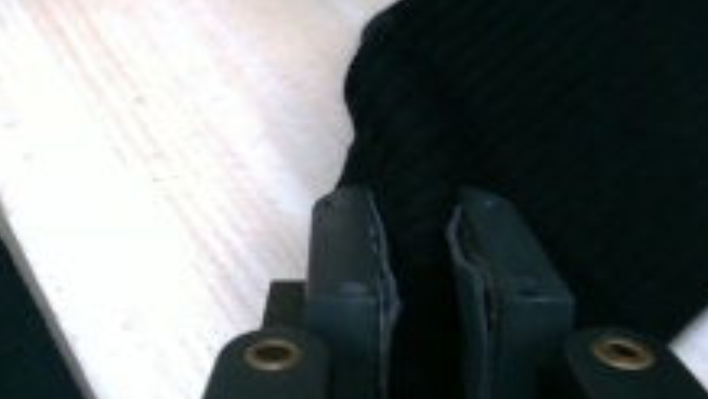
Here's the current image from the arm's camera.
Estimate the distance between the camera and the spot at pixel <306, 212>. Answer in millimetres. -> 124 millimeters.
Along the viewing direction, how far away is the spot at pixel <498, 118> (millimetres)? -> 108 millimeters.
Work out whether the spot at pixel <319, 8> or the spot at pixel <657, 218> is the more distant one. -> The spot at pixel <319, 8>.
I'm wondering how far the spot at pixel <657, 218> is from the spot at pixel <498, 154>. Answer in millimetres. -> 24 millimeters.
what is distance of the spot at pixel <235, 69> to the camera
Answer in millimetres. -> 131 millimeters.
